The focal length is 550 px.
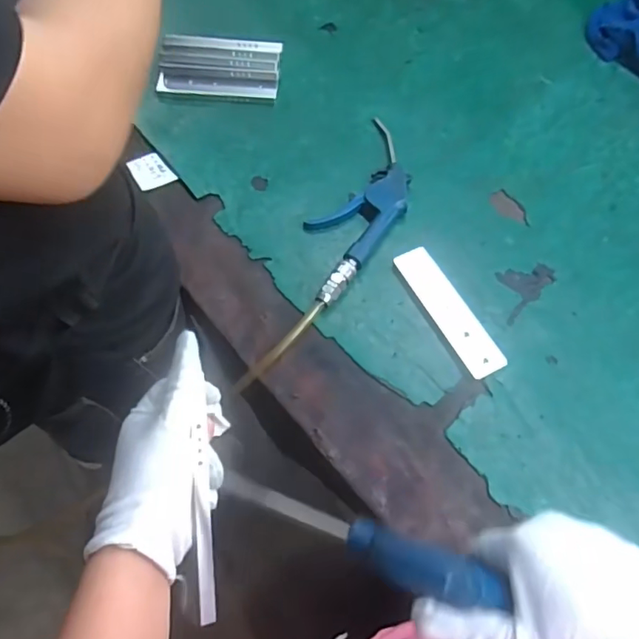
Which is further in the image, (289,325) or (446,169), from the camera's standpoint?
(446,169)

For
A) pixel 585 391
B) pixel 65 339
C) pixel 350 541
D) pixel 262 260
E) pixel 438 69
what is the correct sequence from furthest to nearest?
pixel 438 69 > pixel 262 260 > pixel 585 391 > pixel 65 339 > pixel 350 541

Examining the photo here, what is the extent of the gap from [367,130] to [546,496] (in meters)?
0.463

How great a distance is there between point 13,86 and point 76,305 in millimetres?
229

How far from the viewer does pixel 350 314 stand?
577 mm

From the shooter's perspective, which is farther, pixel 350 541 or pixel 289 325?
pixel 289 325

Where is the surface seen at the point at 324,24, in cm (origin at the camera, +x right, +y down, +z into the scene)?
(0.7, -41.3, 77.2)

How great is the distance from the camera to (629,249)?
0.613m

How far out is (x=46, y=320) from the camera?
428mm

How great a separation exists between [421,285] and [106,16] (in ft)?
1.262

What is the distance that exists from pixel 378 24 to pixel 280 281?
435 millimetres

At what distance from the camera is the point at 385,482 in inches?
19.56

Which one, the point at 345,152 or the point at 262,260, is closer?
the point at 262,260

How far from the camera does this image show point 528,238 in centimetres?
61.9

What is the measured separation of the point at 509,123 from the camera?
2.261ft

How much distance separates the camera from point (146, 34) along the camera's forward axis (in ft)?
1.076

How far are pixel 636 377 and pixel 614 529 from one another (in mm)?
153

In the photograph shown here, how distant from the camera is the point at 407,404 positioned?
0.532 metres

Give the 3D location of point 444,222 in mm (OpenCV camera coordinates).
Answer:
(141, -109, 622)

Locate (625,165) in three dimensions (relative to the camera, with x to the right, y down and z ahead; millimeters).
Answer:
(365, -184, 659)

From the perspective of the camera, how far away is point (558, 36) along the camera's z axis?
2.523 ft

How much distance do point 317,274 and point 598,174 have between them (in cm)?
35.9

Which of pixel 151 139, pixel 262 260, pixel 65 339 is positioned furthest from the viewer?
pixel 151 139
